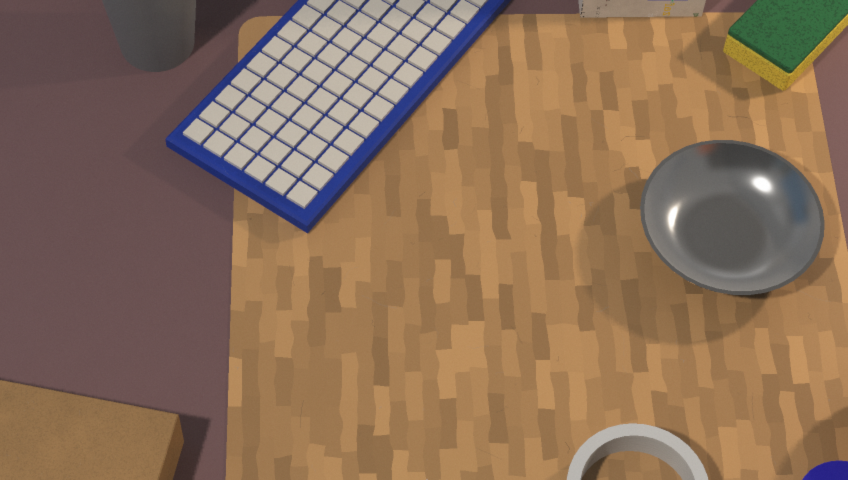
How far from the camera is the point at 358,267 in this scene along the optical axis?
4.125 feet

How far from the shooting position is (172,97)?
1.333 metres

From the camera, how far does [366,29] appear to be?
1350 mm

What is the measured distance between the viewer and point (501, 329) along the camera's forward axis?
4.048 feet

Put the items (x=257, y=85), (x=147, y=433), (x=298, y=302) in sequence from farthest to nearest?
(x=257, y=85) → (x=298, y=302) → (x=147, y=433)

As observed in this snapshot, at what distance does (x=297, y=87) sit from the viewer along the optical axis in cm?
131.9

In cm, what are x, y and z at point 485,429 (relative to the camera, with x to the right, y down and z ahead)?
(4.2, 12.8, 119.3)

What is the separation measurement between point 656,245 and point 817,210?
120 millimetres

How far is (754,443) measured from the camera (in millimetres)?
1193

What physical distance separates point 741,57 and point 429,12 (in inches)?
9.54

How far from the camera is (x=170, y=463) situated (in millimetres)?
1150

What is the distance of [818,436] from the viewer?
47.11 inches

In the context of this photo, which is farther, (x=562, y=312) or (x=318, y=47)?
(x=318, y=47)

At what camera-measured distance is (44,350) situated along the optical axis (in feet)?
3.990

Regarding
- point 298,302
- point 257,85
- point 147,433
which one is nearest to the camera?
point 147,433

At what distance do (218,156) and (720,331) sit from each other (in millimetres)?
382

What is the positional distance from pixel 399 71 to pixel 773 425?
38.2cm

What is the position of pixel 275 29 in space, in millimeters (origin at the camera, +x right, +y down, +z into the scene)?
(-114, -161, 1351)

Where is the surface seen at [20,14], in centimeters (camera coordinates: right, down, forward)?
(-31.3, -17.5, 137.1)

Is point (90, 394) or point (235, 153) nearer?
point (90, 394)

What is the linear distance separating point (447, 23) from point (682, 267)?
0.270 metres

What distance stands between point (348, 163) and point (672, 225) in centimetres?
23.9

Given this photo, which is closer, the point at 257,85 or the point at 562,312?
the point at 562,312
